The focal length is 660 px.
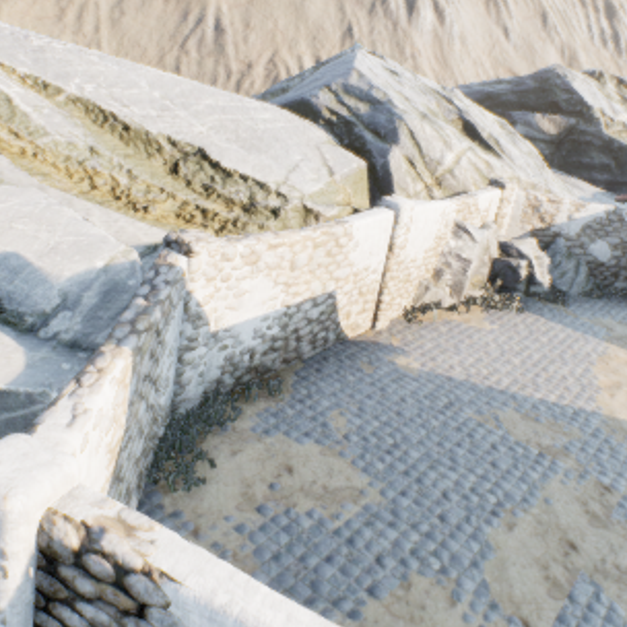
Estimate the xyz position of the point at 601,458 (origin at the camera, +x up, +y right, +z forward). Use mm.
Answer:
(-2689, 5477, 12738)

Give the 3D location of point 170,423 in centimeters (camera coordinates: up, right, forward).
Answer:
(-175, -233, 1115)

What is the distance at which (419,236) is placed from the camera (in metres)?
16.6

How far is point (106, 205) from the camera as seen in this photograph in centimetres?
1364

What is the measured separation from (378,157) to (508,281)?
17.9ft

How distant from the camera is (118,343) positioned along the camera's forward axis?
7.63m

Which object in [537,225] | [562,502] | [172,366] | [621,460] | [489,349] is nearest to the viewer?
[172,366]

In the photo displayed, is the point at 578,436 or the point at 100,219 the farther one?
the point at 578,436

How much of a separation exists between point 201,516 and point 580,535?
5870mm

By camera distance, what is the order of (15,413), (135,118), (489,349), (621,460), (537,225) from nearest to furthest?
(15,413), (621,460), (135,118), (489,349), (537,225)

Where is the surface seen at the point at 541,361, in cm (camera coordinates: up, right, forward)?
(-111, 561, 1626)

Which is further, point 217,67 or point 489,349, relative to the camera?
point 217,67

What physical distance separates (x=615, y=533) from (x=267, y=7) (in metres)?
44.5

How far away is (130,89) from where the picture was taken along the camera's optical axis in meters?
15.6

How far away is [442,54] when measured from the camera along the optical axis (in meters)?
47.9

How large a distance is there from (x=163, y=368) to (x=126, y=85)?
8.84 meters

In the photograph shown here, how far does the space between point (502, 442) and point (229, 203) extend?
7884 millimetres

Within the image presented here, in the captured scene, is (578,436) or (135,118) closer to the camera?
(578,436)

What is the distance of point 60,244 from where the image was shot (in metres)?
9.10

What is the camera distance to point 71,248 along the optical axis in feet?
30.0

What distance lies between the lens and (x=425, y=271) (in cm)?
1769

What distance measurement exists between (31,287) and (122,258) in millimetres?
1415

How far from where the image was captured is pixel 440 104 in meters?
23.8
